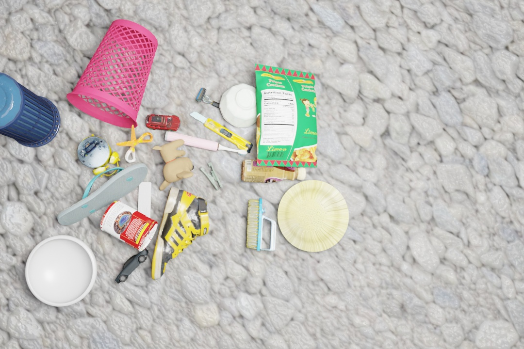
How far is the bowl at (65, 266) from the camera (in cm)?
113.4
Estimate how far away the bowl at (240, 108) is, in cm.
116.2
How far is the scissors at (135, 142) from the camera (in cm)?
114.8
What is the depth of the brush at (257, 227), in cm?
115.6
